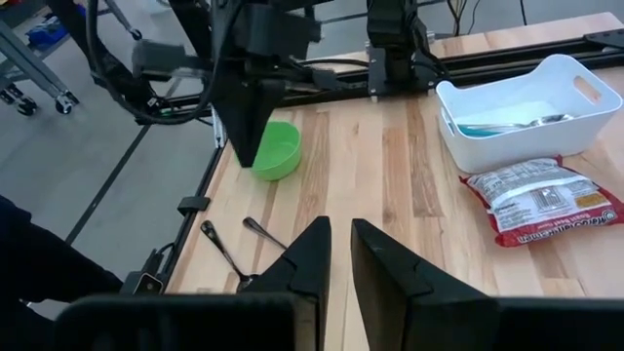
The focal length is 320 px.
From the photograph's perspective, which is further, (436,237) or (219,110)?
(436,237)

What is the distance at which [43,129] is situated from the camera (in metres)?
2.851

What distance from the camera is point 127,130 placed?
247.8 cm

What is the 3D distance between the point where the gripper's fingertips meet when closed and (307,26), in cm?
18.7

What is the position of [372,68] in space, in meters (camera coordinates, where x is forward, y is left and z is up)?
(0.659, -0.126, 0.229)

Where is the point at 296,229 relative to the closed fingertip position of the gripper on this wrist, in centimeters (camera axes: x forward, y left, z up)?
(37.5, 3.5, -6.0)

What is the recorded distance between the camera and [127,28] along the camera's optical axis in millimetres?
3456

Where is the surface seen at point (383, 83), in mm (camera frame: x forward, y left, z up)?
(621, -140, 187)

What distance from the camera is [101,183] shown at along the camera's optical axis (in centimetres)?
209.9

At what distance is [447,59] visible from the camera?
2.071 ft

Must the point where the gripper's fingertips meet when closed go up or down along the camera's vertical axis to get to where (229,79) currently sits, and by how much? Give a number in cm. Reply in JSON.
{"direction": "up", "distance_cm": 10.1}

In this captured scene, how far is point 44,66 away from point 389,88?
3.362 m

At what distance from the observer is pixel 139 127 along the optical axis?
8.053ft

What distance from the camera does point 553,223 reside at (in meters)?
0.362

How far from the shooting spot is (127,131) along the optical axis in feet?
8.094

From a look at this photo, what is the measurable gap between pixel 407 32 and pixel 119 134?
256.7cm

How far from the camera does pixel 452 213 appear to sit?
43.7 centimetres

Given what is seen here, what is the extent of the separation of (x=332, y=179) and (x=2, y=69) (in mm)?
3727

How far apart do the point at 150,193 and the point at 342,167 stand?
1.732 metres

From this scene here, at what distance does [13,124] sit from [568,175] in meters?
4.253

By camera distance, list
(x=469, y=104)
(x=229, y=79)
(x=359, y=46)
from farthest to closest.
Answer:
1. (x=359, y=46)
2. (x=469, y=104)
3. (x=229, y=79)

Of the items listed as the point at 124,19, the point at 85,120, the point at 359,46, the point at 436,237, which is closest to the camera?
the point at 436,237

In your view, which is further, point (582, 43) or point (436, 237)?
point (582, 43)

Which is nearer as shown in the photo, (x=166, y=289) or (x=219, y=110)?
(x=219, y=110)

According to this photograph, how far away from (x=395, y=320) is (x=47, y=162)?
3.198m

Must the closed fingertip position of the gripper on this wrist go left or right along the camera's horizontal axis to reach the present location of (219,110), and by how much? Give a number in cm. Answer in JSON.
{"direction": "left", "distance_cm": 9.2}

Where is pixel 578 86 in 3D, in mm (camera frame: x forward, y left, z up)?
(450, -383, 133)
